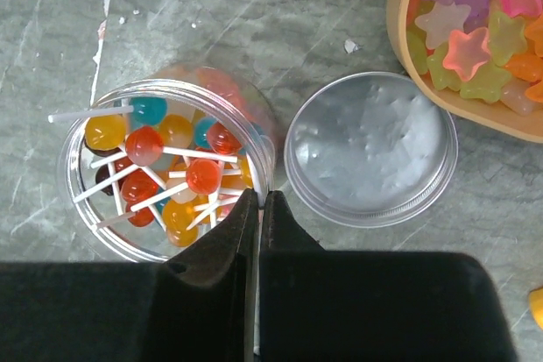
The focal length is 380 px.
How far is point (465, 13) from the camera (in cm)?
15.2
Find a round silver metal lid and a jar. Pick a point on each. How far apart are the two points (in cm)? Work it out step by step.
Round silver metal lid: at (370, 147), depth ≈ 20.0 cm
Jar: at (200, 90), depth ≈ 14.3 cm
Offset in the image plane ≈ 8.0 cm
Depth offset = 20.0 - 14.3 = 5.7 cm
Straight-line distance = √(offset in the image plane² + depth offset²) = √(8.0² + 5.7²) = 9.8 cm
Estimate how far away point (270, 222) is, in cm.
10.6
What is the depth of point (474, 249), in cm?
22.0
